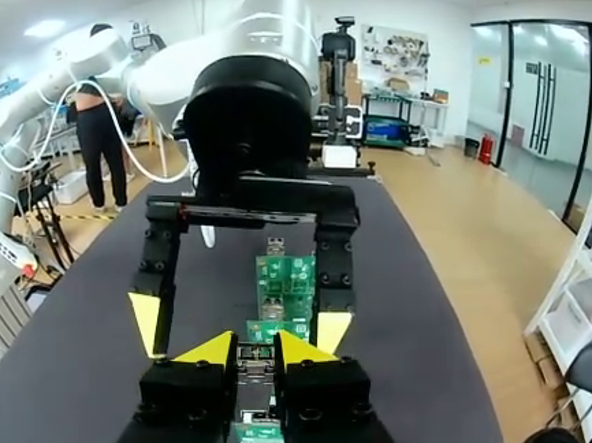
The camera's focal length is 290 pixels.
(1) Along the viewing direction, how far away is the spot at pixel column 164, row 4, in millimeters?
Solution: 3011 millimeters
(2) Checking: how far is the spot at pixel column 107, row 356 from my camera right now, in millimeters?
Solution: 289 millimeters
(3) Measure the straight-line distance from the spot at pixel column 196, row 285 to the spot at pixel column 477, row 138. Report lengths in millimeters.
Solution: 4976 millimeters
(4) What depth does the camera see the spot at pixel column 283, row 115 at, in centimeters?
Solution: 13 centimeters
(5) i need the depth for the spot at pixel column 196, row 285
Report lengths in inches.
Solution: 17 inches
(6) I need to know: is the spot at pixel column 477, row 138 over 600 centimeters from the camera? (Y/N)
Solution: N
